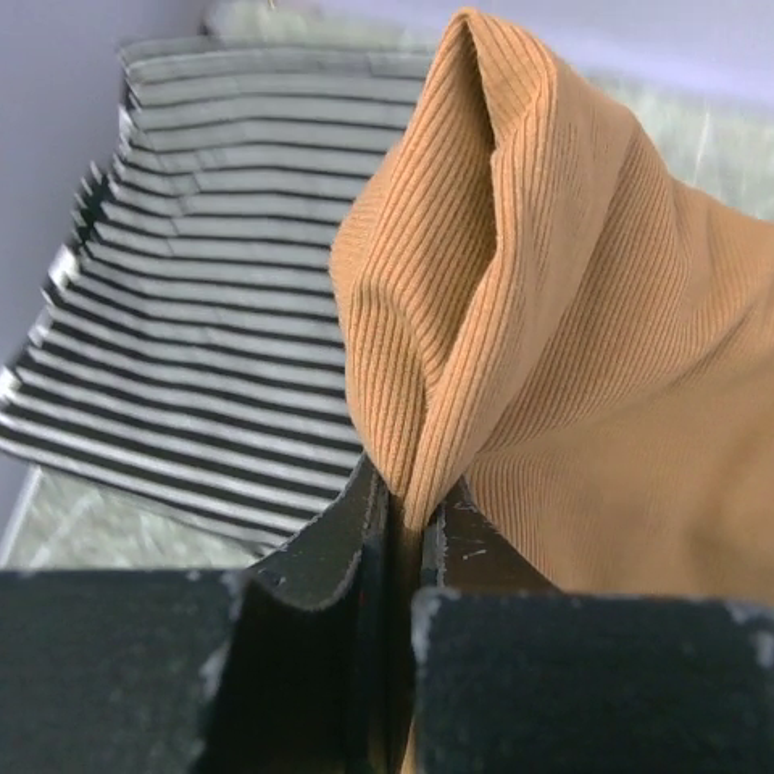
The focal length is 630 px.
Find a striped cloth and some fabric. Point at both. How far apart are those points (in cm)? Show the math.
Striped cloth: pixel (174, 378), depth ≈ 27.2 cm
Fabric: pixel (711, 450), depth ≈ 19.9 cm
Offset across the image ≈ 20.3 cm
Depth offset = 27.2 − 19.9 = 7.3 cm
Total distance = √(offset across the image² + depth offset²) = √(20.3² + 7.3²) = 21.6 cm
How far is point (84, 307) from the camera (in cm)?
28.1
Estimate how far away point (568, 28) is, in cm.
24.9
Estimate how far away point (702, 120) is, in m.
0.236
